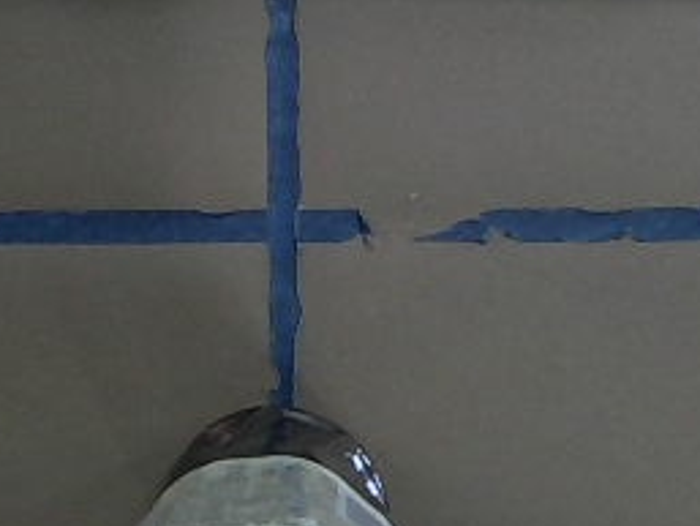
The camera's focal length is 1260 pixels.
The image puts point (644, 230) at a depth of 380 mm.
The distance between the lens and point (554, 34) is 378 mm.
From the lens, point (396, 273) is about 377 mm away.
